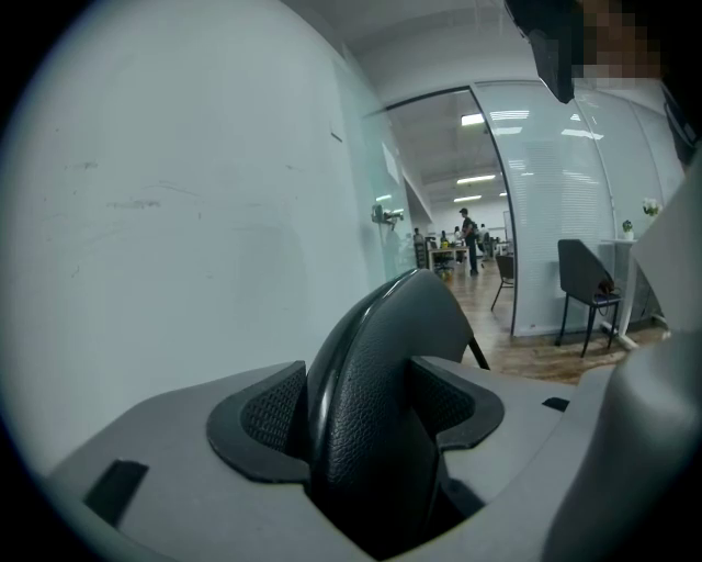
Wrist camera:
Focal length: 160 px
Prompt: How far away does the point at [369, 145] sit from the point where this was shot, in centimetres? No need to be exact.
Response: Approximately 84 centimetres

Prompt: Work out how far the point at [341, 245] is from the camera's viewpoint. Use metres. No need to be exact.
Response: Approximately 0.64 metres

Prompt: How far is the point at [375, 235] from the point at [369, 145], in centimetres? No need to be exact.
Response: Approximately 57 centimetres

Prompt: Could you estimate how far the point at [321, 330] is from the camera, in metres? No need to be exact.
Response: Approximately 0.51 metres

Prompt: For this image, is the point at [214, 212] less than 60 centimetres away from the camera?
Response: Yes

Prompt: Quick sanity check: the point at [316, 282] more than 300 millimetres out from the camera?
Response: Yes

